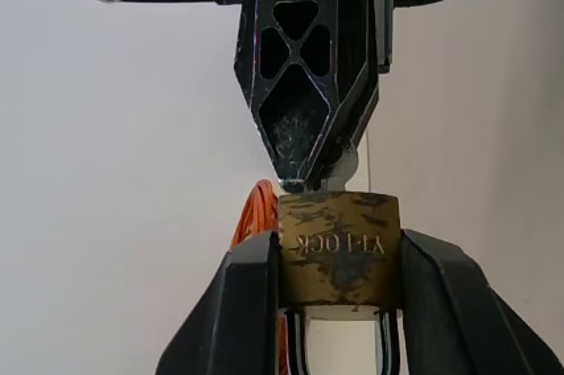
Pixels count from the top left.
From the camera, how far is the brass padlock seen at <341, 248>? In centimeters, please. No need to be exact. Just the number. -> 9
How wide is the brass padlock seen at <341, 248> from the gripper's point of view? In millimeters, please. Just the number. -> 21
